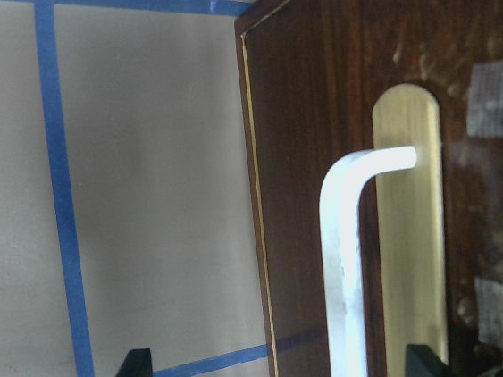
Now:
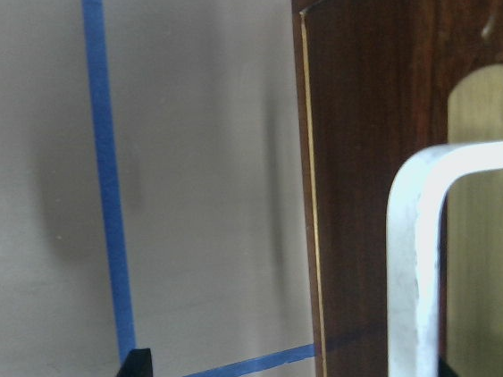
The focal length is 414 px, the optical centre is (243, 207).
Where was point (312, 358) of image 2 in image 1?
[265, 358]
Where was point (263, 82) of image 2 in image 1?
[209, 100]
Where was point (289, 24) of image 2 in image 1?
[232, 46]
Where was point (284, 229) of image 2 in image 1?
[234, 235]
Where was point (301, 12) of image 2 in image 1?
[242, 35]
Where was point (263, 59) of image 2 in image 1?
[208, 79]
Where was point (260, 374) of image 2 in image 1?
[214, 374]
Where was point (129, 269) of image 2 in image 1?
[83, 275]
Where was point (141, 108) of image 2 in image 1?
[92, 126]
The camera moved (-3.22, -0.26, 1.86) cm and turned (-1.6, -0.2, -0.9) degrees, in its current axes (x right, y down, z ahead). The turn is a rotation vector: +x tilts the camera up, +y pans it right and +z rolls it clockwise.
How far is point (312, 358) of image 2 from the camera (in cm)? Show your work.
Match in image 1: (265, 358)
Lens distortion: small
Corrected for the turn = (265, 358) rotated by (1.6, 0.2, 0.9) degrees = (264, 345)
Disparity in x = 264 - 312 = -48 px
Pixels from centre = 264 - 243 = 21 px
Depth = (focal length * move right - pixels from centre * move ahead) / disparity = (414 * (-3.22) - 21 * 1.86) / (-48) = (-1333.08 - 39.06) / (-48) = -1372.14 / (-48) = 28.6 cm
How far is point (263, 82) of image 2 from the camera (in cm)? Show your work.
Match in image 1: (209, 100)
Lens distortion: small
Corrected for the turn = (209, 100) rotated by (1.6, 0.2, 0.9) degrees = (212, 87)
Disparity in x = 212 - 263 = -51 px
Pixels from centre = 212 - 243 = -31 px
Depth = (focal length * move right - pixels from centre * move ahead) / disparity = (414 * (-3.22) - (-31) * 1.86) / (-51) = (-1333.08 - (-57.66)) / (-51) = -1275.42 / (-51) = 25.0 cm
